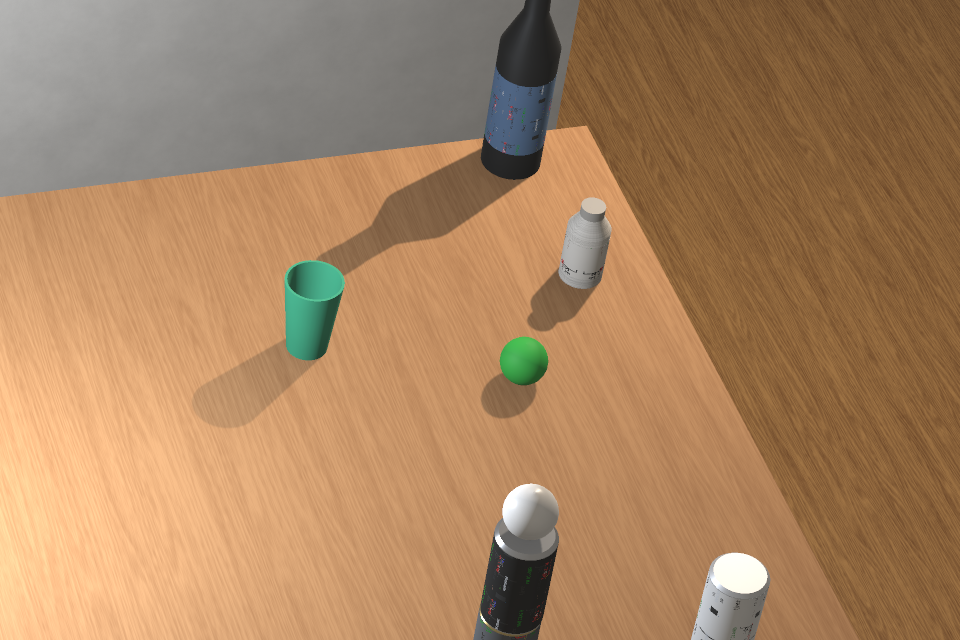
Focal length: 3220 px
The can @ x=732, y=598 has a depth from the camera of 3.40 metres.
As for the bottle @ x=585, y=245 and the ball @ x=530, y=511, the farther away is the bottle.
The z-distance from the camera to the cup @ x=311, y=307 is 3.68 metres.
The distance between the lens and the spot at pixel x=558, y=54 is 3.92 metres.
